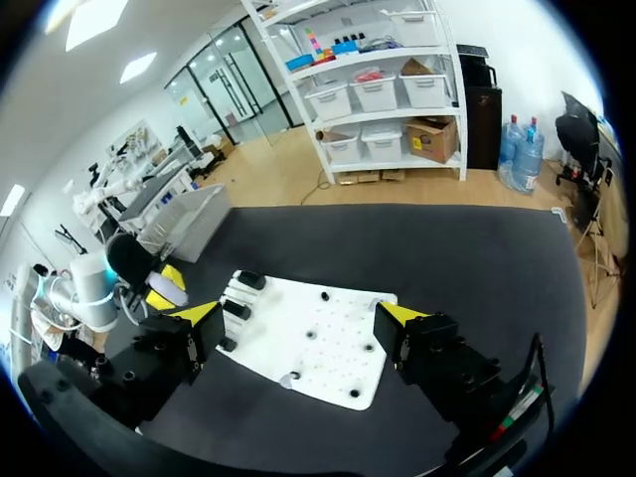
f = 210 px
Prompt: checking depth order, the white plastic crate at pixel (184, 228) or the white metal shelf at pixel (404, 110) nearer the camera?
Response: In the comparison between the white plastic crate at pixel (184, 228) and the white metal shelf at pixel (404, 110), the closer to the camera is the white plastic crate.

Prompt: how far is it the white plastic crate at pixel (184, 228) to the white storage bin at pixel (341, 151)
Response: The actual distance between the white plastic crate at pixel (184, 228) and the white storage bin at pixel (341, 151) is close to 50.9 in.

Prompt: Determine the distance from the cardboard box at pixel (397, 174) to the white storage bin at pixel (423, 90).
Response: The direct distance between the cardboard box at pixel (397, 174) and the white storage bin at pixel (423, 90) works out to 28.5 in.

